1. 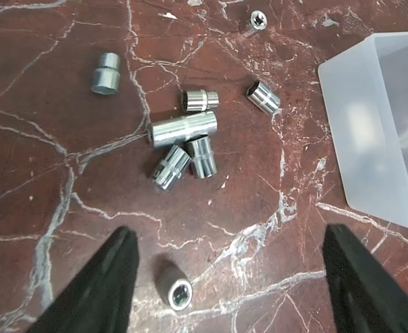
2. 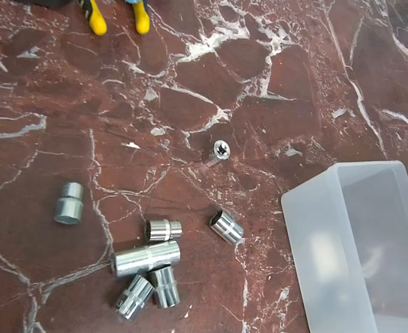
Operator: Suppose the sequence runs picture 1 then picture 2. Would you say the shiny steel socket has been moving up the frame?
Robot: No
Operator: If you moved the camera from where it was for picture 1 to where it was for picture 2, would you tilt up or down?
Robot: Up
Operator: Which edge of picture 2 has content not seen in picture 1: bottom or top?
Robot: Top
